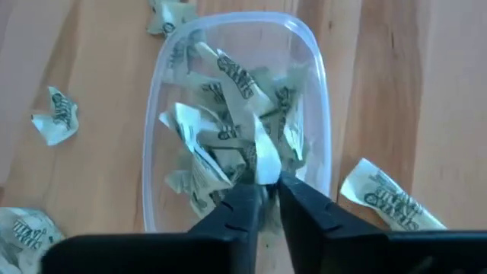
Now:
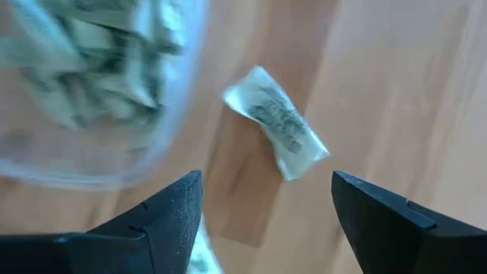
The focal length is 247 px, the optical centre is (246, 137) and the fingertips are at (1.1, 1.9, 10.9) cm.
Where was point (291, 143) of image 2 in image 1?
[407, 223]
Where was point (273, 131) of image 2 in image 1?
[386, 213]
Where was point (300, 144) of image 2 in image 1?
[416, 223]
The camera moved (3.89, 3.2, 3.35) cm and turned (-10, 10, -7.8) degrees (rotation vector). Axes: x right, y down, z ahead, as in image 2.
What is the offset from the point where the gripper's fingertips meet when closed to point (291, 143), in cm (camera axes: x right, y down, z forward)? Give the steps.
In image 1: (407, 223)
Lens distortion: small
With the camera's turn undone = (407, 223) rotated by (10, -10, 7.8) degrees = (337, 187)
Shift in x = 337 - 291 = 46 px
Pixels from centre = 337 - 246 = 91 px
Depth = (focal length · move right - pixels from centre · move ahead) / shift = (247 · 3.89 - 91 · 3.35) / 46 = (960.83 - 304.85) / 46 = 655.98 / 46 = 14.3 cm
Right of the camera = (x - centre x) · depth / focal length = (291 - 246) · 14.3 / 247 = 2.6 cm
Down from the camera = (y - centre y) · depth / focal length = (143 - 137) · 14.3 / 247 = 0.3 cm
Offset = (right, down, depth) - fingertips = (2.6, 0.3, 14.3) - (1.1, 1.9, 10.9) = (1.5, -1.6, 3.4) cm
If I closed now, would that point be between the fingertips? no
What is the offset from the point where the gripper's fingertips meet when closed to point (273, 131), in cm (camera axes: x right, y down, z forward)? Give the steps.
In image 1: (386, 213)
Lens distortion: small
With the camera's turn undone = (386, 213) rotated by (10, -10, 7.8) degrees = (322, 177)
Shift in x = 322 - 273 = 49 px
Pixels from centre = 322 - 246 = 76 px
Depth = (focal length · move right - pixels from centre · move ahead) / shift = (247 · 3.89 - 76 · 3.35) / 49 = (960.83 - 254.6) / 49 = 706.23 / 49 = 14.4 cm
Right of the camera = (x - centre x) · depth / focal length = (273 - 246) · 14.4 / 247 = 1.6 cm
Down from the camera = (y - centre y) · depth / focal length = (131 - 137) · 14.4 / 247 = -0.3 cm
Offset = (right, down, depth) - fingertips = (1.6, -0.3, 14.4) - (1.1, 1.9, 10.9) = (0.5, -2.2, 3.5) cm
If I closed now, would that point be between the fingertips? no
